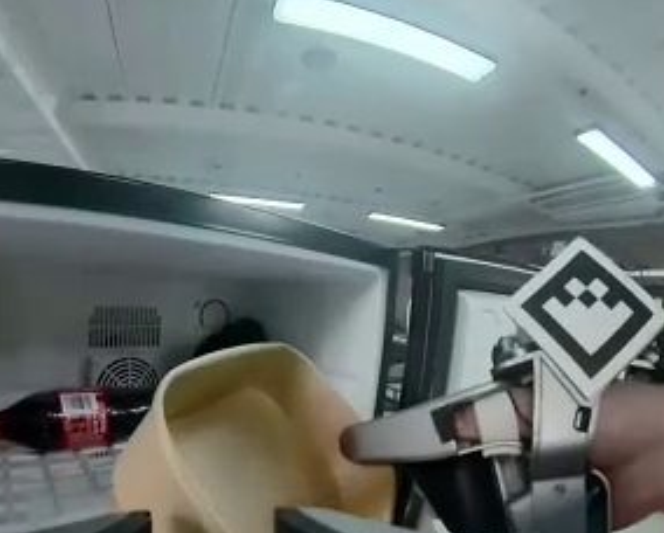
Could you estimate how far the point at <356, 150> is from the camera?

About 3693 millimetres.

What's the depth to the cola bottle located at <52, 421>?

About 215 millimetres.

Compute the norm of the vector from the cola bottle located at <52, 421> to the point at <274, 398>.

About 216 millimetres.

